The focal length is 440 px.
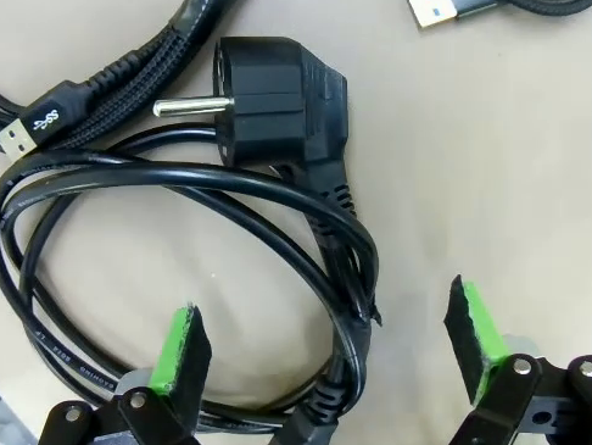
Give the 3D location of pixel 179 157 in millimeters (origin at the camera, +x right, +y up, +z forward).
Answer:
(-41, 23, 150)

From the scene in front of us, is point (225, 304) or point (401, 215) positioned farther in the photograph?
point (225, 304)

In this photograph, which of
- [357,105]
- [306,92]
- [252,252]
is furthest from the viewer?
[252,252]

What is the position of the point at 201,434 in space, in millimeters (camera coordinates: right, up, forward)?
(-48, -114, 214)

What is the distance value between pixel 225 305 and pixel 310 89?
0.10m

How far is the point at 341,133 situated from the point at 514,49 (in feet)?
0.22

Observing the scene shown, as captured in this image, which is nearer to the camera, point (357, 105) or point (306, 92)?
point (306, 92)

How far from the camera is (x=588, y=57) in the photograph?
125 mm

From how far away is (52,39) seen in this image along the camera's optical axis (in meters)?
0.13

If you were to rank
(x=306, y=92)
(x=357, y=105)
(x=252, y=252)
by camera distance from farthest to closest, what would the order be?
(x=252, y=252), (x=357, y=105), (x=306, y=92)

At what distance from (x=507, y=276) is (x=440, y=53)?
0.09m

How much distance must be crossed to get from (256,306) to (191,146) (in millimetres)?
68

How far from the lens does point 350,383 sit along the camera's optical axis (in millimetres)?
159

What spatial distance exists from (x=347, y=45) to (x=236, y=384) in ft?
0.50

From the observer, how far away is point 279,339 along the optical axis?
0.18 metres

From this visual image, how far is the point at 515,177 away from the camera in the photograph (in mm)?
146

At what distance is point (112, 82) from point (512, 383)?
13.9 cm

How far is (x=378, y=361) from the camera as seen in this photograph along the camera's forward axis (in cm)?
18.3

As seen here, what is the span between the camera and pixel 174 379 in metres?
0.11

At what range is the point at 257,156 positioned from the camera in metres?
0.12

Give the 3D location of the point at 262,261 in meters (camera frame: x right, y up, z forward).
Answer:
(-0.012, -0.015, 0.166)

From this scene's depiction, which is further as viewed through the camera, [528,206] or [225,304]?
[225,304]

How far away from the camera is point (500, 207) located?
0.15 meters
